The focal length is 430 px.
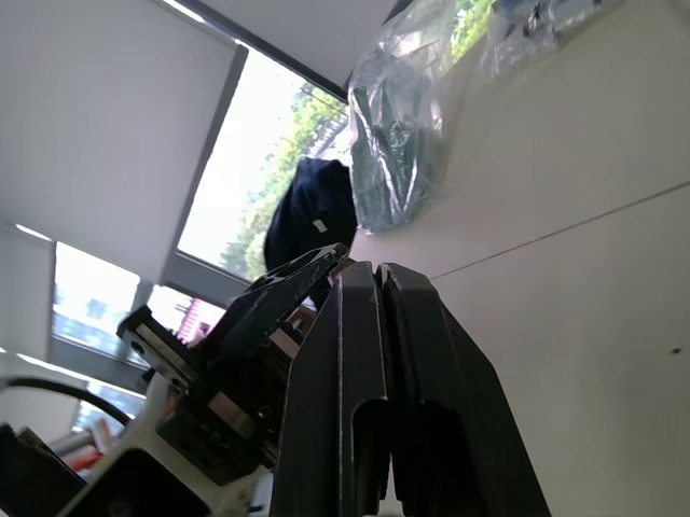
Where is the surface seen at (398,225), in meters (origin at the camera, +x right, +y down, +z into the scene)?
(0.074, -0.041, 0.530)

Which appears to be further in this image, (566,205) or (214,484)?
(566,205)

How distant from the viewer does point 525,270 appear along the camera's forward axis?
0.977ft

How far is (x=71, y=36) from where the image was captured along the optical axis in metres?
0.91

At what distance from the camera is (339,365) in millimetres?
64

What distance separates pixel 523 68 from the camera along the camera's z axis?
397mm

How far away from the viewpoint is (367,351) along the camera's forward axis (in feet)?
0.21

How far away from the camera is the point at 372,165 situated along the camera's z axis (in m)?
0.54

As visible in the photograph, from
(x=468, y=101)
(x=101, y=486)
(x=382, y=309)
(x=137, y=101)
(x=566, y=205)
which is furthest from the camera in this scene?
(x=137, y=101)

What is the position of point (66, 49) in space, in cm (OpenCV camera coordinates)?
(-59.9, -46.2, 92.3)

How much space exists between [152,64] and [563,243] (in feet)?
3.22

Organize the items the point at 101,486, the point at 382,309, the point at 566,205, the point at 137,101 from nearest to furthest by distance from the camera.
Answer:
the point at 382,309 < the point at 101,486 < the point at 566,205 < the point at 137,101

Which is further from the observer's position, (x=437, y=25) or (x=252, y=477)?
(x=437, y=25)

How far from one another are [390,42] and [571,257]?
1.286 ft

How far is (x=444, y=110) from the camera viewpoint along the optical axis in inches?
19.98

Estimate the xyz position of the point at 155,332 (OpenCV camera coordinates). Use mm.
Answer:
(-62, 25, 143)

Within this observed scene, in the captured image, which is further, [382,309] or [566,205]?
[566,205]

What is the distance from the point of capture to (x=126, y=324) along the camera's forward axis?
14.3 centimetres

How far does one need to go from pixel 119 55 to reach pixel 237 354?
40.86 inches

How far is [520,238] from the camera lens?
1.037 feet

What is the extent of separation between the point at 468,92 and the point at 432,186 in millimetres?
115

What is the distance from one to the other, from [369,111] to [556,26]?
230 mm
